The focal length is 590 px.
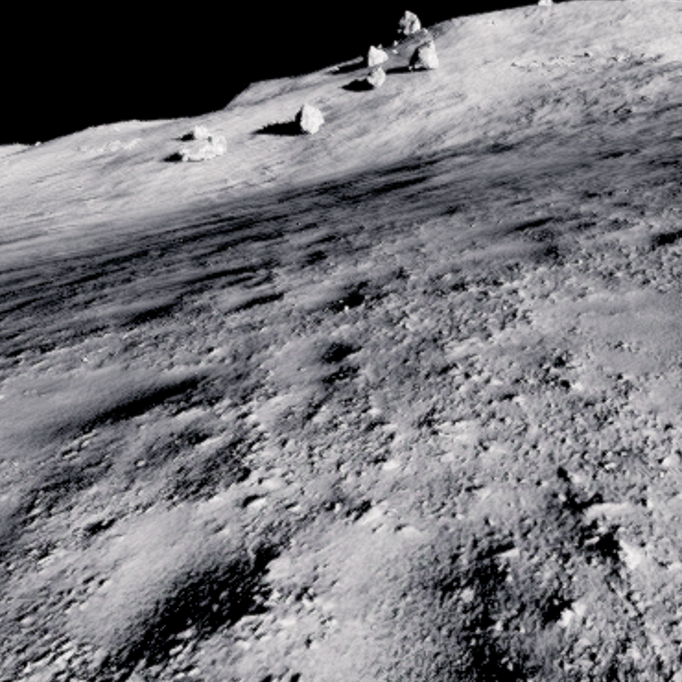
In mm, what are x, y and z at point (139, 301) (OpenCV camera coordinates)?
(-2397, -465, 6783)

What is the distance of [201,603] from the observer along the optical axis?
84.4 inches

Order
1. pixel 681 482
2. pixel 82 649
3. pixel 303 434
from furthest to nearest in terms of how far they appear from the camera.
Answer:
1. pixel 303 434
2. pixel 681 482
3. pixel 82 649

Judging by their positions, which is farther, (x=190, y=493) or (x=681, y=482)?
(x=190, y=493)

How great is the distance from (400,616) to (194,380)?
249cm

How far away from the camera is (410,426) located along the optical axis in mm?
3157

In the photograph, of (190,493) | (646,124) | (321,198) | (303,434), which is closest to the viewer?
(190,493)

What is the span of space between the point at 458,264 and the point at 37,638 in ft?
17.0

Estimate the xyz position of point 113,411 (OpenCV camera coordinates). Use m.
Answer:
(-1.48, 0.46, 3.70)

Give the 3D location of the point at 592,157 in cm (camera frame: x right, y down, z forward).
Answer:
(647, -476, 1600)

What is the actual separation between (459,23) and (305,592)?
88.8m

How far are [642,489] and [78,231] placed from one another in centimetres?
2875

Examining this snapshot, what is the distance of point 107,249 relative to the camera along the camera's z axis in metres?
14.6

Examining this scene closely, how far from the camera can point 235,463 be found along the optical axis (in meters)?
3.00

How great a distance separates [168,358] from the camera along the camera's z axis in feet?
15.1

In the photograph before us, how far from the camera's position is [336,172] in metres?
36.3

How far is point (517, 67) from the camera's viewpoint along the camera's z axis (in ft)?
183

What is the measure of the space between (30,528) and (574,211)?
776cm

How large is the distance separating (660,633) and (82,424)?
3.13 meters

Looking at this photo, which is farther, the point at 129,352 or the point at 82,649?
the point at 129,352

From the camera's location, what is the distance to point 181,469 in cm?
300

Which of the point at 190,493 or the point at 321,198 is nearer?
the point at 190,493

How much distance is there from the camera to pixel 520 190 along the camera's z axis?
11.6 m
